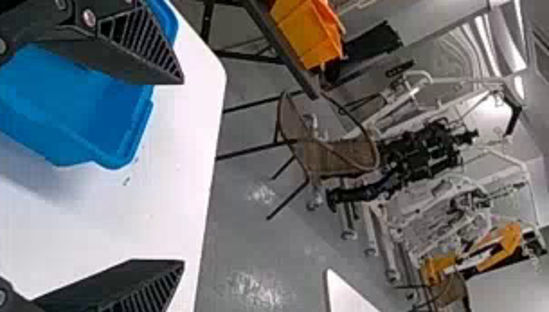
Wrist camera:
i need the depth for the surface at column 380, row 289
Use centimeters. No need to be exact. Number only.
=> 381
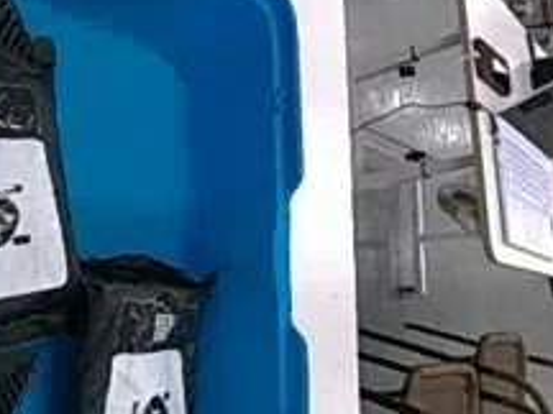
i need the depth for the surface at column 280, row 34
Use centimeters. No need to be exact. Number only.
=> 33
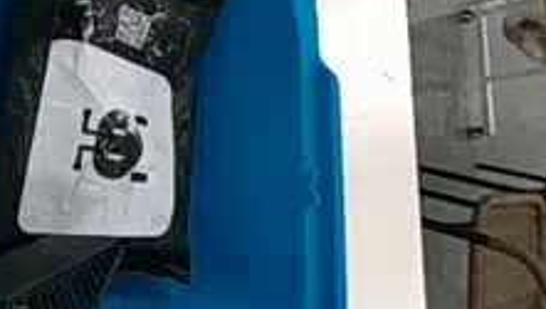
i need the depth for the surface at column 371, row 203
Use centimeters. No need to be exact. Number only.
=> 37
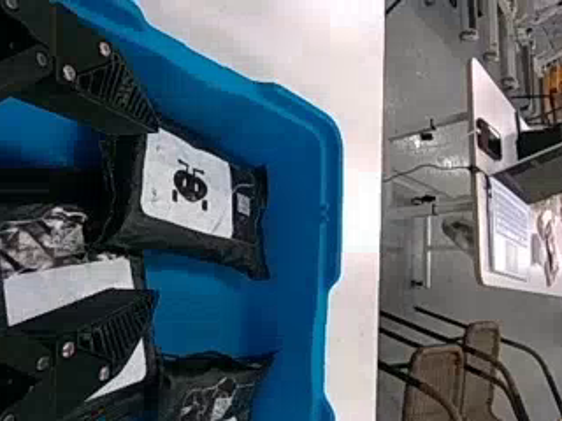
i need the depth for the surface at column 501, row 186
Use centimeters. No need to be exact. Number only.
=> 101
